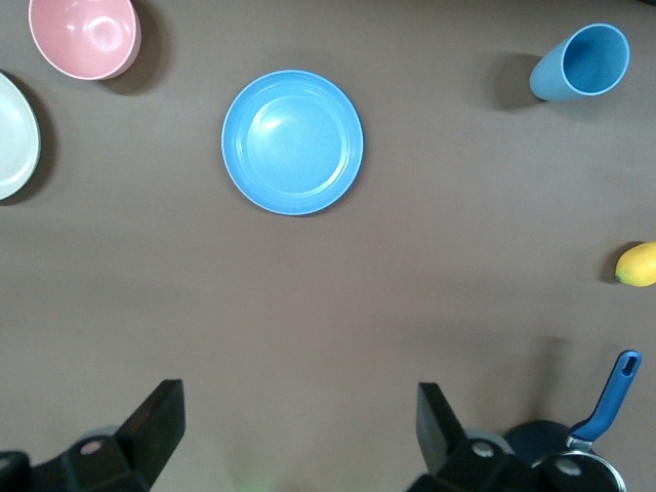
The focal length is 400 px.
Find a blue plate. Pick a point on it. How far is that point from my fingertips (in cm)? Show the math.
Where the fingertips would meet: at (304, 391), depth ≈ 16.4 cm
Blue plate: at (292, 141), depth ≈ 57.0 cm
Forward = object depth - fingertip depth = 57.0 - 16.4 = 40.6 cm
Right of the fingertips ≈ -4.4 cm
Down from the fingertips ≈ -21.2 cm
Total distance = √(forward² + right² + down²) = √(40.6² + (-4.4)² + (-21.2)²) = 46.0 cm
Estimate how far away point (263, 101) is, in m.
0.56
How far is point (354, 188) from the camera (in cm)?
58.9
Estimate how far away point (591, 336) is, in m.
0.63
